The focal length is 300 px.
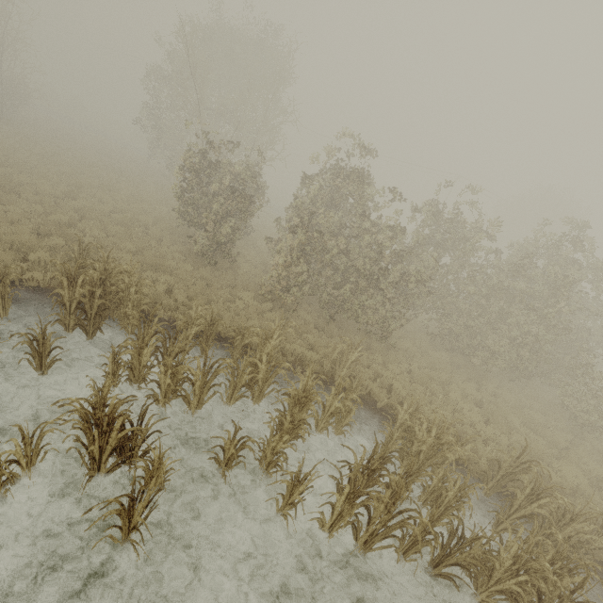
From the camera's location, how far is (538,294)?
11859 mm

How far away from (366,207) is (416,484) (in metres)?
10.9

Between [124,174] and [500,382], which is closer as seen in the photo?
[500,382]

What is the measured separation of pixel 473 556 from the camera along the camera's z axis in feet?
17.6

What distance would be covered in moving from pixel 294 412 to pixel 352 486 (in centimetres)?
165

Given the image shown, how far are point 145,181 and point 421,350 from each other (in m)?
22.6

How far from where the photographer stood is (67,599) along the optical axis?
379cm

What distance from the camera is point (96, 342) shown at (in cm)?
733

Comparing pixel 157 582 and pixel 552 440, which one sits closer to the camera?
pixel 157 582

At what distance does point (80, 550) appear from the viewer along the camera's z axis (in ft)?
13.8

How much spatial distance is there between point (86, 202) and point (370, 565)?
54.5 feet

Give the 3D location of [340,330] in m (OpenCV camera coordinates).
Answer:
(1.51, 1.11, 11.61)

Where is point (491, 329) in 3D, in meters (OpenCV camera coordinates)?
(8.44, 1.24, 13.41)

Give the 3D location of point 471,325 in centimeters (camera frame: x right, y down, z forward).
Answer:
(751, 106, 1331)

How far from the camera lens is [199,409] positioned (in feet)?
21.4

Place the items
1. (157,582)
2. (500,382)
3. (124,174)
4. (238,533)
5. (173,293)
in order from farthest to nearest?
(124,174) > (500,382) > (173,293) > (238,533) > (157,582)

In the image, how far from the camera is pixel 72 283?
260 inches

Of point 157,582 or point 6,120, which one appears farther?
point 6,120

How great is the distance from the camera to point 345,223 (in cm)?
1273

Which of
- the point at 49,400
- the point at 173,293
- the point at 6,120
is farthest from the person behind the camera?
the point at 6,120

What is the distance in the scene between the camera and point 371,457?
17.1 ft

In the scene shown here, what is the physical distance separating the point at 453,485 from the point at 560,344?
1181 centimetres

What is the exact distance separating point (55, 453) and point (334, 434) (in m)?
5.52
